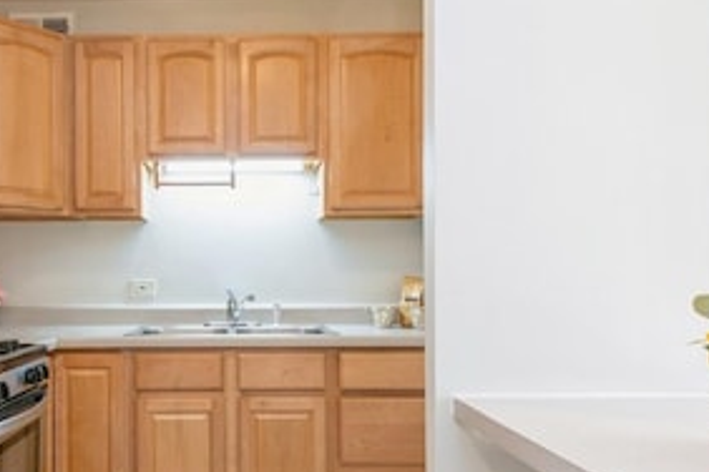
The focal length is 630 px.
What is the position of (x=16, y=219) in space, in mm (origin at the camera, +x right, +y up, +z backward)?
(-1635, 89, -2787)

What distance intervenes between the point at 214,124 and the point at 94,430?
143 centimetres

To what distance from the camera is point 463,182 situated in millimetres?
1274

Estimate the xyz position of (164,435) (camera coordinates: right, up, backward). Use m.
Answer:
(-0.76, -0.80, -2.33)

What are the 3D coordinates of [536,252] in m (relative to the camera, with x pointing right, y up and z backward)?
(0.32, -0.04, -1.29)

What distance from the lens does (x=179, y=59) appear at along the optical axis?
2813mm

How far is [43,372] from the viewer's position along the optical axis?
1.88 metres

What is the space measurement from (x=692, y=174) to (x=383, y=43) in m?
1.86

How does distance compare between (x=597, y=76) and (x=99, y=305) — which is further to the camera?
(x=99, y=305)

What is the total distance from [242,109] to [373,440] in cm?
154

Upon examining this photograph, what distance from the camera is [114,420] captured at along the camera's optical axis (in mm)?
2290

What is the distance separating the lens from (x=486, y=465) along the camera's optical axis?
1.20m

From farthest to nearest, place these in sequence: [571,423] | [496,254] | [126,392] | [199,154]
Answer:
[199,154], [126,392], [496,254], [571,423]

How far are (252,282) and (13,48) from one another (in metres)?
1.48

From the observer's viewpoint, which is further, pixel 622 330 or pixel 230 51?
pixel 230 51

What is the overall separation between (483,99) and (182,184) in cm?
202

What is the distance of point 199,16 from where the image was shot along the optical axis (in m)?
3.12

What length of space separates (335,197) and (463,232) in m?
1.67

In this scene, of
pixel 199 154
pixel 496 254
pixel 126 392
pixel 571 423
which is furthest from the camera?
pixel 199 154

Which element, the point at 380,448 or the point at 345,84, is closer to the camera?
the point at 380,448

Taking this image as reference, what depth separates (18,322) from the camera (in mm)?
2763

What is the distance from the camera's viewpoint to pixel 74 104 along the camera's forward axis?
2.71 m

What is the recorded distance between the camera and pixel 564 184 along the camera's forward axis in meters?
1.31
